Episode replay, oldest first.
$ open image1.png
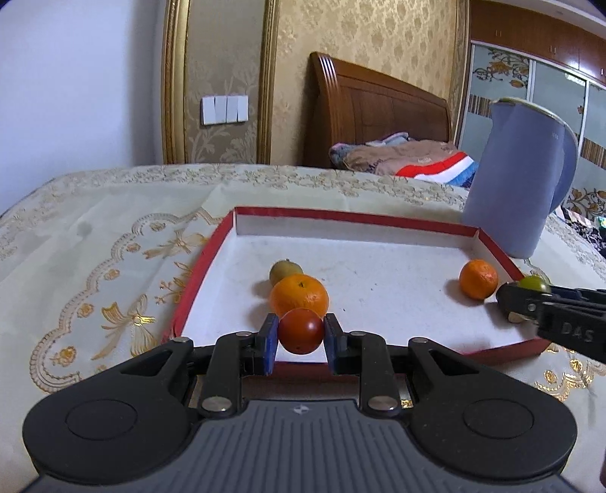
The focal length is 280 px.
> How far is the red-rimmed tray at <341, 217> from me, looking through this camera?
It's roughly 12.8 in from the lens.
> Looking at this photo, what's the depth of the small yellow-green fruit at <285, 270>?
About 9.4 in from the camera.
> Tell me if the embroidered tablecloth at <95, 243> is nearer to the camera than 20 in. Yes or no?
yes
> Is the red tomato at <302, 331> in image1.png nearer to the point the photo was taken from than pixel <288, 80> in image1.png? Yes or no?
yes
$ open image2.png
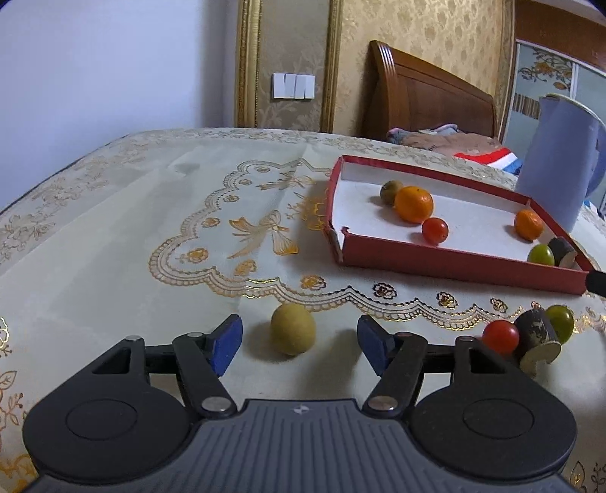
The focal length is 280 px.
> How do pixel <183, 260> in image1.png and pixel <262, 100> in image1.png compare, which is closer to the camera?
Pixel <183, 260> in image1.png is the nearer one.
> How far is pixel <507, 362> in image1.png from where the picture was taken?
I'd estimate 7.4 in.
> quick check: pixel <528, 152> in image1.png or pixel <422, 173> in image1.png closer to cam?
Pixel <528, 152> in image1.png, I think.
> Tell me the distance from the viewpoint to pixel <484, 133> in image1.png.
Maybe 111.2 in.
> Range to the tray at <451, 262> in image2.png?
I'd estimate 8.1 in.
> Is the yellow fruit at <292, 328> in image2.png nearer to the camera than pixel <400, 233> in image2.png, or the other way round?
The yellow fruit at <292, 328> in image2.png sits closer.
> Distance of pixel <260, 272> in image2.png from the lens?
That's 8.3 in.
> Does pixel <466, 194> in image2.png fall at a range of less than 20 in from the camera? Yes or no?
yes
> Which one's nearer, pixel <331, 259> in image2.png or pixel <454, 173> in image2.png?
Pixel <331, 259> in image2.png is closest.
